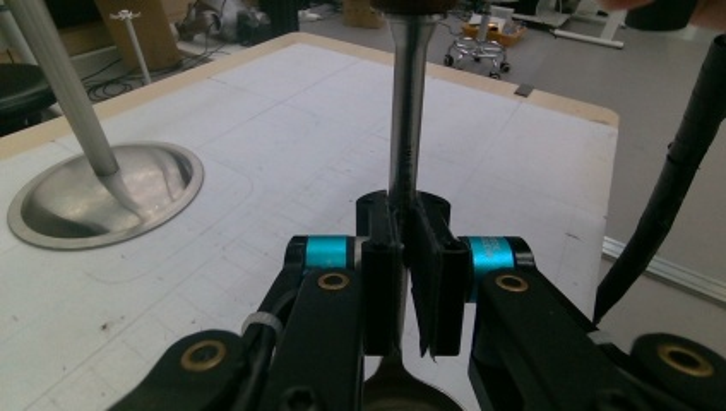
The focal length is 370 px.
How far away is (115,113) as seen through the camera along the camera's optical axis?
1.395 ft

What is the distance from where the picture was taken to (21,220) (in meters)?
0.287

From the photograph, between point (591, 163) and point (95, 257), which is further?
point (591, 163)

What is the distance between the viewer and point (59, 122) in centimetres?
41.0

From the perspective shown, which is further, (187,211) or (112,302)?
(187,211)

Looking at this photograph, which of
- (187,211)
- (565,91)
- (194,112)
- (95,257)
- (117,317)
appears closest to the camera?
(117,317)

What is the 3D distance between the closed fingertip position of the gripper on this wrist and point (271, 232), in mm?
199

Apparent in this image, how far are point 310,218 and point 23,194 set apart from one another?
24.4 centimetres

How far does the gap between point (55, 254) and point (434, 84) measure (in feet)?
1.518

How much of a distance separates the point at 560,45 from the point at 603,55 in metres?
0.291

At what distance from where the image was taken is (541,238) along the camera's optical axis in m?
0.302

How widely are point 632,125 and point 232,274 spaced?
83.33 inches

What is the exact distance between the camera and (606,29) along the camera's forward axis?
2788 millimetres

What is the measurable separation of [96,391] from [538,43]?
315.3 cm

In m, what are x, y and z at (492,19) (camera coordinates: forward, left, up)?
(2.564, -0.894, 1.289)

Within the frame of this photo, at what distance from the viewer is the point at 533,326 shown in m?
0.058

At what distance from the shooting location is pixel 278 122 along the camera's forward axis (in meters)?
0.425

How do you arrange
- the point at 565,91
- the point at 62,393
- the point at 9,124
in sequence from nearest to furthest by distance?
the point at 62,393
the point at 9,124
the point at 565,91

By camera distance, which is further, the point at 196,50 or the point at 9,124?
the point at 196,50

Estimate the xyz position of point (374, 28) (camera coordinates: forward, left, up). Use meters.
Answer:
(2.868, -0.083, 1.371)

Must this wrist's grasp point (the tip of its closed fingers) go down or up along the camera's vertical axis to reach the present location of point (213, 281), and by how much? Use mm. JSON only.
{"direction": "down", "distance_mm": 45}

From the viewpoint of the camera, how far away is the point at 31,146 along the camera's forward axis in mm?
371

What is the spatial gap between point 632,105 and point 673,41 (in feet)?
4.994

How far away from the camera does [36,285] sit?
0.248m

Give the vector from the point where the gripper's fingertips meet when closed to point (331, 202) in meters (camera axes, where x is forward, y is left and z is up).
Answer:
(0.210, 0.037, 0.010)

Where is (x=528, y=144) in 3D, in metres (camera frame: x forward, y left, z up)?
(0.413, -0.184, 0.068)

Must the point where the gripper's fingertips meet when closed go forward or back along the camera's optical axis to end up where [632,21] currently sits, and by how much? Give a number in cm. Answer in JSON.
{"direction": "forward", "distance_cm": 5.3}
